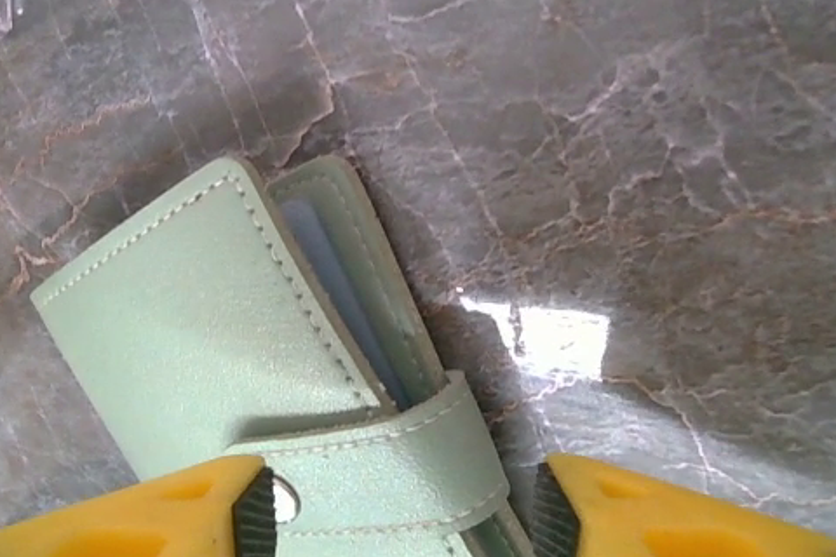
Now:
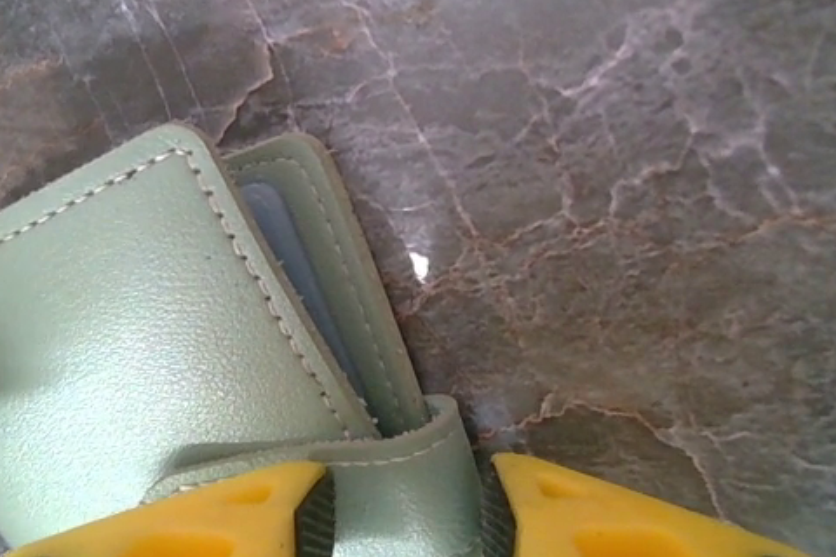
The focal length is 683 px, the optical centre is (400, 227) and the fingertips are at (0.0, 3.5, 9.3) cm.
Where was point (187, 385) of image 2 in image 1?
[247, 367]
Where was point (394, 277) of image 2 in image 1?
[432, 273]
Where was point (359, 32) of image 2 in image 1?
[407, 73]
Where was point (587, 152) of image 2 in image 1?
[590, 164]
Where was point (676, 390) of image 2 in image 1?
[666, 357]
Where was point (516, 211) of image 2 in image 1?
[533, 214]
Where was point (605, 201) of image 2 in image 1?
[604, 203]
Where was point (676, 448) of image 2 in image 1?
[668, 407]
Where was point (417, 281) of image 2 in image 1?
[451, 275]
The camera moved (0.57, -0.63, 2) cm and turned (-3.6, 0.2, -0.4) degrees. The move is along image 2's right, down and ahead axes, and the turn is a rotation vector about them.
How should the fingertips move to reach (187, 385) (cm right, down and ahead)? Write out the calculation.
Same point in image 1: (247, 367)
Lens distortion: small
Corrected for the turn = (247, 367) rotated by (3.6, -0.2, 0.4) degrees = (245, 322)
Shift in y = 322 − 385 = -63 px
Pixels from centre = 322 − 227 = 95 px
Depth = (focal length × move down − pixels from centre × move ahead) / shift = (683 × (-0.63) − 95 × 2) / (-63) = (-430.29 − 190) / (-63) = -620.29 / (-63) = 9.8 cm
Right of the camera = (x − centre x) × depth / focal length = (187 − 400) × 9.8 / 683 = -3.1 cm
Down from the camera = (y − centre y) × depth / focal length = (385 − 227) × 9.8 / 683 = 2.3 cm
From the fingertips = (right, down, depth) − fingertips = (-3.1, 2.3, 9.8) − (0.0, 3.5, 9.3) = (-3.1, -1.2, 0.5) cm
Between the fingers? maybe
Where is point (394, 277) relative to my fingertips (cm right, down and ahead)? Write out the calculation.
Same point in image 1: (432, 273)
Lens distortion: small
Corrected for the turn = (432, 273) rotated by (3.6, -0.2, 0.4) degrees = (429, 230)
Shift in y = 230 − 277 = -47 px
Pixels from centre = 230 − 227 = 3 px
Depth = (focal length × move down − pixels from centre × move ahead) / shift = (683 × (-0.63) − 3 × 2) / (-47) = (-430.29 − 6) / (-47) = -436.29 / (-47) = 9.3 cm
Right of the camera = (x − centre x) × depth / focal length = (394 − 400) × 9.3 / 683 = -0.1 cm
Down from the camera = (y − centre y) × depth / focal length = (277 − 227) × 9.3 / 683 = 0.7 cm
From the fingertips = (right, down, depth) − fingertips = (-0.1, 0.7, 9.3) − (0.0, 3.5, 9.3) = (-0.1, -2.8, 0.0) cm
Between the fingers? no
